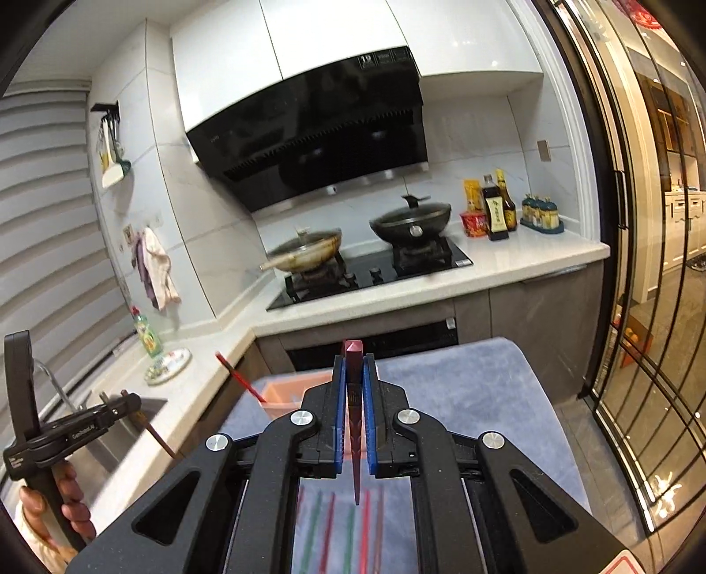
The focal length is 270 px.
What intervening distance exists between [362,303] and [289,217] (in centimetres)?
74.7

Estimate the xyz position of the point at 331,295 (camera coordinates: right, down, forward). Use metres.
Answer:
(-0.082, -0.003, 0.942)

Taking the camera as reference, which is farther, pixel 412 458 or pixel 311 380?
pixel 311 380

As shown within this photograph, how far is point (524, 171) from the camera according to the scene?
1088mm

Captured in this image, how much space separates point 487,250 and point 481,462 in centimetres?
99.8

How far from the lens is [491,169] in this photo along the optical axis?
3.666 feet

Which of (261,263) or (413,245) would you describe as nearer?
(413,245)

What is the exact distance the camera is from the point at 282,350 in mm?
934

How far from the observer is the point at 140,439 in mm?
433

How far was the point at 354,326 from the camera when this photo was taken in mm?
864

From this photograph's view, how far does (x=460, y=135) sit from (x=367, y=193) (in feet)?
1.80

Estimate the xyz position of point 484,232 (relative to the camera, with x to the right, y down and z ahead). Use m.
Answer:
(0.567, -0.280, 1.077)

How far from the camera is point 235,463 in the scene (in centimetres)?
6.3

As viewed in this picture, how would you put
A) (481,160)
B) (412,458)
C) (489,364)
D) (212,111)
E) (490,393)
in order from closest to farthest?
(412,458), (490,393), (489,364), (212,111), (481,160)

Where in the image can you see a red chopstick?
(356, 459)

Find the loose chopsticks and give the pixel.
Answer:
(348, 538)

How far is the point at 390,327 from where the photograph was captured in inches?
33.55

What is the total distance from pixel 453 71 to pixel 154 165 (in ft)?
3.58

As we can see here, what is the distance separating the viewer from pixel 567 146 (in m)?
0.67
